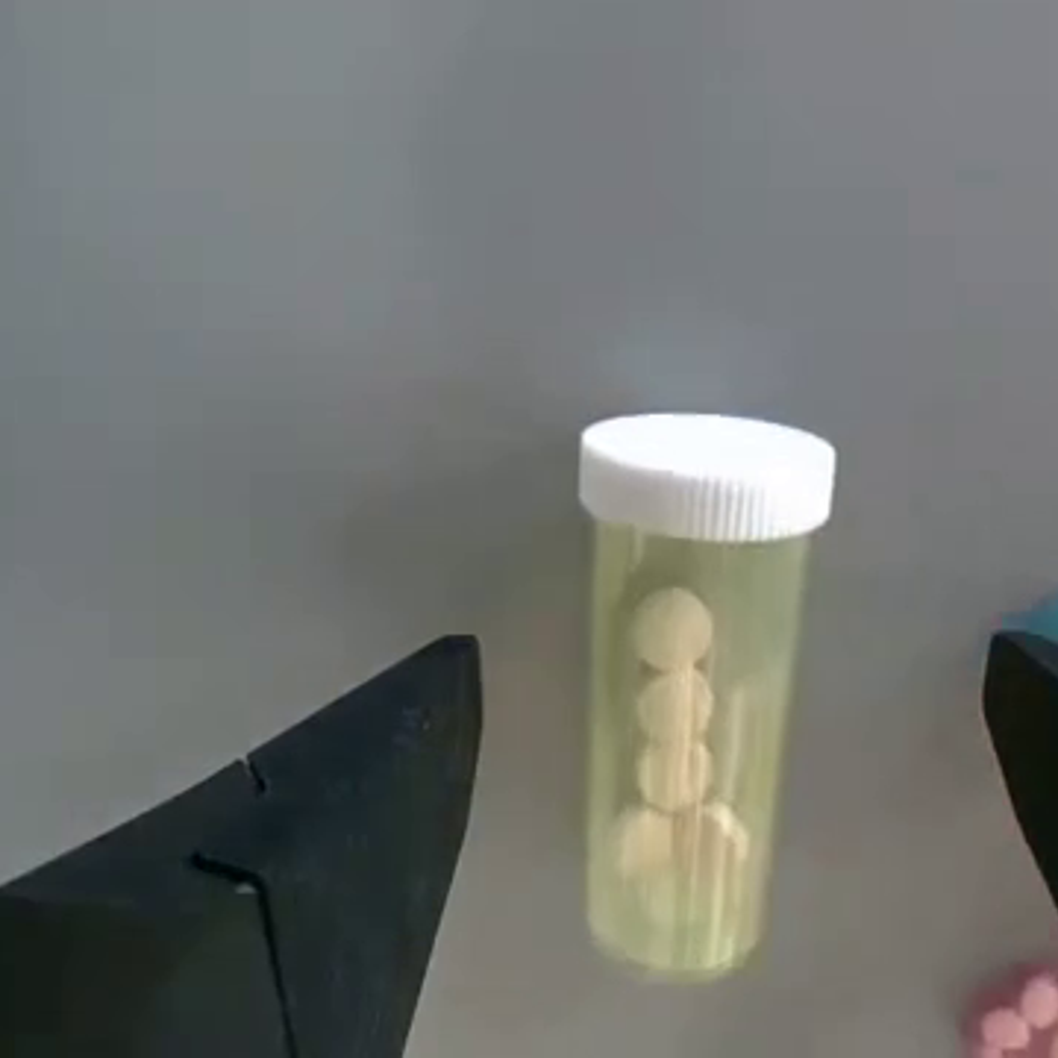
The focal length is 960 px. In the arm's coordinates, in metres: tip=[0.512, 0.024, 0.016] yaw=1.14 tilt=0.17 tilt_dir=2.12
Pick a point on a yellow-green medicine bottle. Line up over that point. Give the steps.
Yellow-green medicine bottle: at (689, 721)
Going straight down, the gripper lands at: (760, 684)
Gap right in the image: about -0.009 m
Gap up in the image: about -0.003 m
Image right, in the arm's axes = (cos(yaw), sin(yaw)) = (cos(1.14), sin(1.14)) = (0.418, 0.909)
Image up, in the arm's axes = (-sin(yaw), cos(yaw)) = (-0.909, 0.418)
Move = gap right * image right + gap up * image up = -0.009 * (0.418, 0.909) + (-0.003) * (-0.909, 0.418) = (-0.001, -0.009) m
New position = tip + move = (0.512, 0.024) + (-0.001, -0.009) = (0.511, 0.015) m
Length of the move = sqrt((-0.001)^2 + (-0.009)^2) = 0.009 m
Lined up before moving (within 0.02 m)? 0.009 < 0.02, so yes
